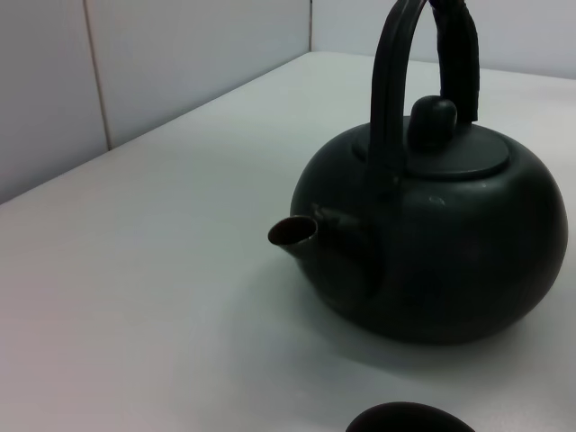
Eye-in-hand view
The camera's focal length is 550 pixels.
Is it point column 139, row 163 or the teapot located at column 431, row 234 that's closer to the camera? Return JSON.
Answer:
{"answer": "teapot located at column 431, row 234"}
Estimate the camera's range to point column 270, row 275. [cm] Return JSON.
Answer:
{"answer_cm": 32.0}
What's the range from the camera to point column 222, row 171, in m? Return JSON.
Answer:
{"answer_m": 0.445}
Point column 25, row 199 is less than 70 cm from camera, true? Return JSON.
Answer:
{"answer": true}
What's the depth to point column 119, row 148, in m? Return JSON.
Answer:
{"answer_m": 0.486}
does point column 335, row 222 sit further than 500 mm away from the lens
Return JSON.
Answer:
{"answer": false}
